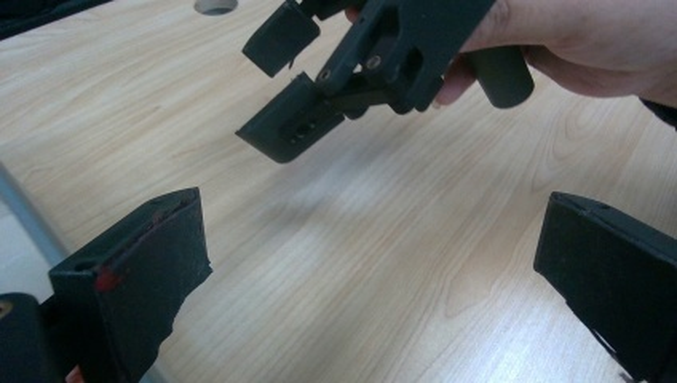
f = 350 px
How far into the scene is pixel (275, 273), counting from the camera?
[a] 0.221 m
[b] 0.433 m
a
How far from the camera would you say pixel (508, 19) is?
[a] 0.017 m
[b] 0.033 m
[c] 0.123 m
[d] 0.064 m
c
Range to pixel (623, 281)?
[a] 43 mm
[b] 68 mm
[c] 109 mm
b
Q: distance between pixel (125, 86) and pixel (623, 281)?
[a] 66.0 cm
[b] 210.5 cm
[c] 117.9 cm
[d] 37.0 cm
d
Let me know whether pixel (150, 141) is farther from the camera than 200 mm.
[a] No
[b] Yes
b
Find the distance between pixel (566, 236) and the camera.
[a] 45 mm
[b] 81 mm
b
